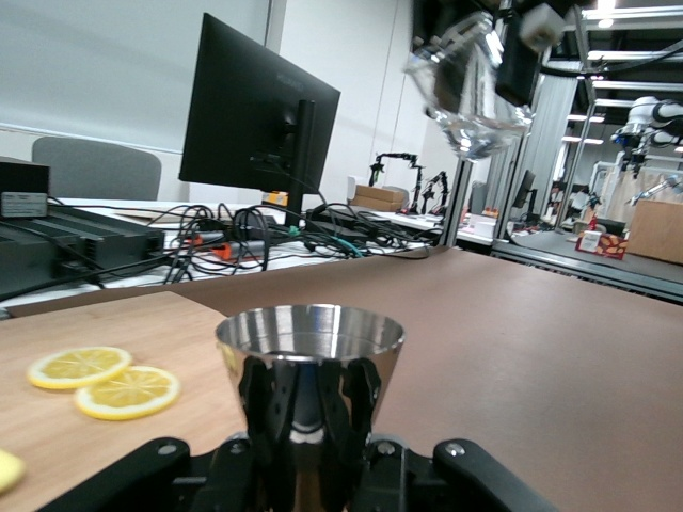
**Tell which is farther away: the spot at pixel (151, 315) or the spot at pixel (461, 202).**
I'd go with the spot at pixel (461, 202).

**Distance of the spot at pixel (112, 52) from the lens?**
It's 2.16 meters away.

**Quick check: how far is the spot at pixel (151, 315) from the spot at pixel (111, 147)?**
It's about 1.61 meters.

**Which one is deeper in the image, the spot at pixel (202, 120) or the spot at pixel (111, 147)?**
The spot at pixel (111, 147) is further away.

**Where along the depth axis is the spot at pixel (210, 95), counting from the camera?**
Somewhere near 0.83 meters.

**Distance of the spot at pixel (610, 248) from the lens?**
2.11 meters from the camera.

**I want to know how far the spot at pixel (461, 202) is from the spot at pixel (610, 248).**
Around 1.28 meters.

